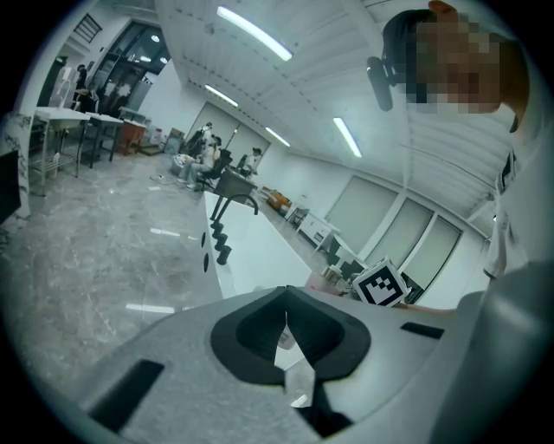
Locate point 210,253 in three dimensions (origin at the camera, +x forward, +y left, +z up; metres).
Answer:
(0.613, 0.354, -0.160)

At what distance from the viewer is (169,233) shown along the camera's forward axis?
1181 mm

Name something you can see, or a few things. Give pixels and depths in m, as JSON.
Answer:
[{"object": "bathtub", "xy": [246, 252], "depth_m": 1.459}]

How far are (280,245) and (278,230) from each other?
2156 millimetres

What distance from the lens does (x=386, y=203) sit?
9.703 feet

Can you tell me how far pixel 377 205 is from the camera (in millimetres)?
3121

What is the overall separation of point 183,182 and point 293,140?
4191mm

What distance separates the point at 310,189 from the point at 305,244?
228.8 centimetres

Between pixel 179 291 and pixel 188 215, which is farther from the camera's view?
pixel 188 215

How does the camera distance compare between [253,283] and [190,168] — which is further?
[190,168]

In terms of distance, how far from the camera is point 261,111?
12.360 ft

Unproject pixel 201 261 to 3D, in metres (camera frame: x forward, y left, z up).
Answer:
(0.741, 0.501, -0.249)

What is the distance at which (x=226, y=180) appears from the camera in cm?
232.3

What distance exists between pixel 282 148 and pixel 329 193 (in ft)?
11.54

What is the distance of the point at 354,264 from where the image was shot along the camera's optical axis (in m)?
2.56

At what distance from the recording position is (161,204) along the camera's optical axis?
147.3cm

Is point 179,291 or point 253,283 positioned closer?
point 179,291

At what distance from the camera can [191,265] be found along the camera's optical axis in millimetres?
1010
